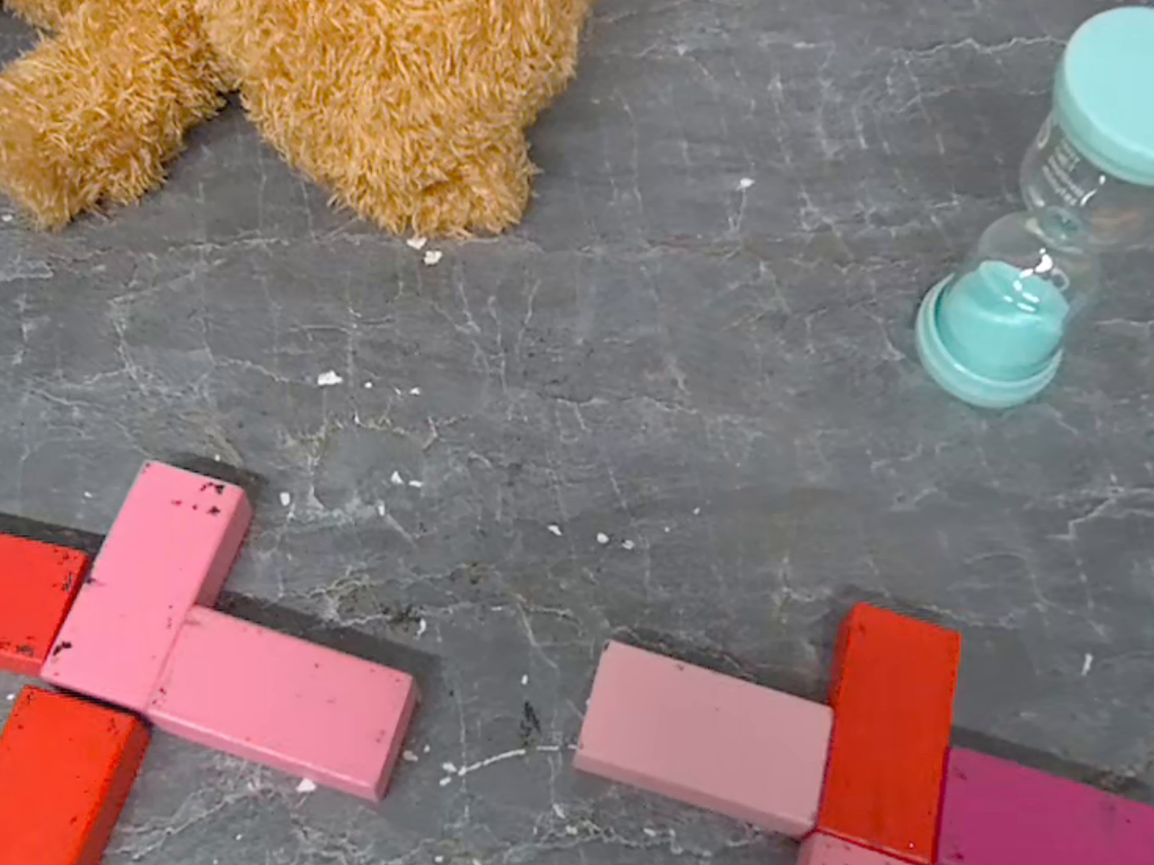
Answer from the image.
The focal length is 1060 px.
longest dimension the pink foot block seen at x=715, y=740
60mm
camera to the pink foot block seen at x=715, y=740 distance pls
261mm
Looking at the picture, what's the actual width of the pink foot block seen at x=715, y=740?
31mm
